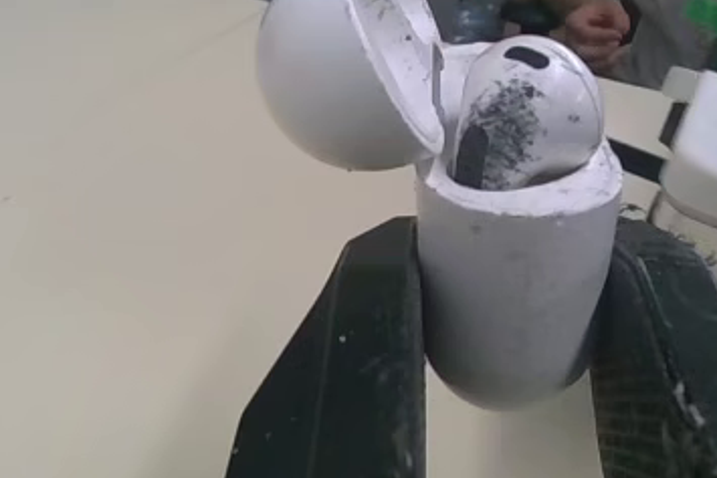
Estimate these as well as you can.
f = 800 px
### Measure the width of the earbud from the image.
0.5 in.

